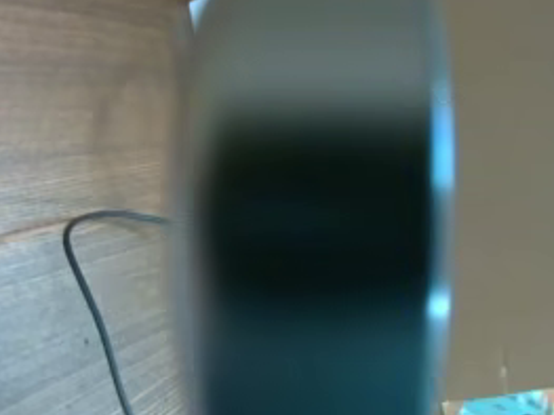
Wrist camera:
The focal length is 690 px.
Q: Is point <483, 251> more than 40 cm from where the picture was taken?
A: yes
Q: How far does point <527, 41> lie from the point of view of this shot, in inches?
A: approximately 34.1 in
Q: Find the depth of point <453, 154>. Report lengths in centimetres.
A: approximately 93.4 cm
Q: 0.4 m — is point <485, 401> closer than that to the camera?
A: no
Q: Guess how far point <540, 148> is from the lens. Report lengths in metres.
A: approximately 0.884 m
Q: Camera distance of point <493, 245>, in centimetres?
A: approximately 93.3 cm
